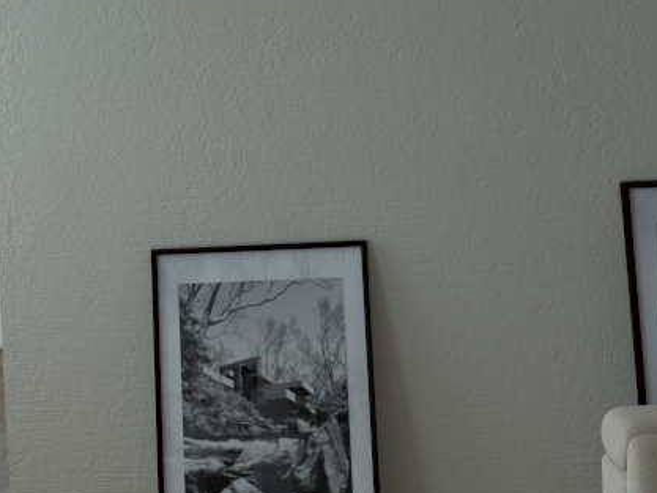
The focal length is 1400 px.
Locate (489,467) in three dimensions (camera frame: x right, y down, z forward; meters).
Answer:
(0.51, 0.71, 4.63)

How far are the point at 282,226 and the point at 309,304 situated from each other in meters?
0.27

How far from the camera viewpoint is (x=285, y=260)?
4529 millimetres

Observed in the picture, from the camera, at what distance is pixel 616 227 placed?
4.56m

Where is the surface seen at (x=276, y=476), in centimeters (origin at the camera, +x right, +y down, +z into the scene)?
(-17, 72, 448)

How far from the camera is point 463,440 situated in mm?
4618

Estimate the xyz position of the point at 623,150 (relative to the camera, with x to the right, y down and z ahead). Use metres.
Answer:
(0.94, -0.31, 4.53)

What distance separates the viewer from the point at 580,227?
455 cm

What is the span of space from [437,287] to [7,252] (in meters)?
1.41

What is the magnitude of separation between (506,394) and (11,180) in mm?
1749

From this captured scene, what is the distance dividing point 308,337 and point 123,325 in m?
0.61

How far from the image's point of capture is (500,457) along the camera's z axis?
4.63m

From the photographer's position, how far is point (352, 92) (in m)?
4.50

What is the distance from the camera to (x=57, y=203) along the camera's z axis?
14.8 feet

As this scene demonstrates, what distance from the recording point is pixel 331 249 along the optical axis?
178 inches

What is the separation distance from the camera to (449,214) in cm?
454

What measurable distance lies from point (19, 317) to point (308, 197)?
3.37 feet

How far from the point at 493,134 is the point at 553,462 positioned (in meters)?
1.07
